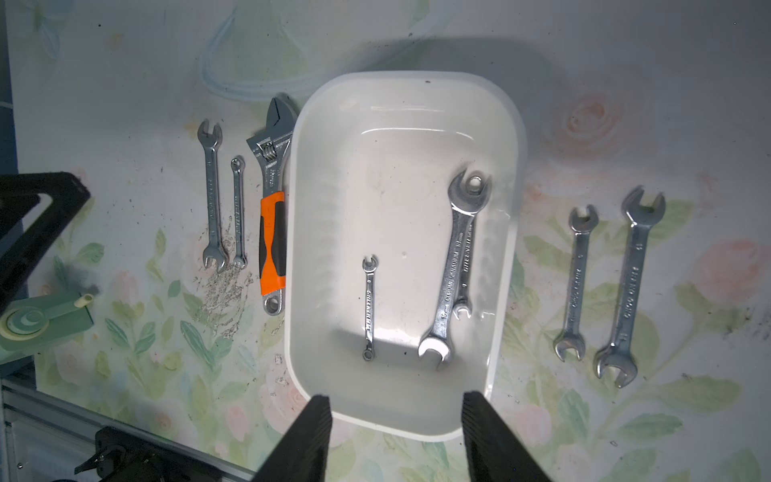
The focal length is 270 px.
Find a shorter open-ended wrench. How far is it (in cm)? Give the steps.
Pixel: (370, 263)
Endpoints: (370, 260), (370, 360)
Apparent size = 360 − 260 = 100 px
True size ≈ 9.6 cm
Distance from the camera = focal length × true size ÷ apparent size = 270 × 9.6 ÷ 100 = 25.9 cm
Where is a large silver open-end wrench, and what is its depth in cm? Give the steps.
Pixel: (467, 199)
Endpoints: (431, 350), (469, 189)
Apparent size = √((469 − 431)² + (350 − 189)²) = 165 px
True size ≈ 14.6 cm
Distance from the camera = focal length × true size ÷ apparent size = 270 × 14.6 ÷ 165 = 23.9 cm
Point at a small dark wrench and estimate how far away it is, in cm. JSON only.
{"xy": [215, 256], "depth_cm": 31.3}
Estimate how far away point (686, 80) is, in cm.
20.2
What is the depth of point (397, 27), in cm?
24.3
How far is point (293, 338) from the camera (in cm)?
22.6
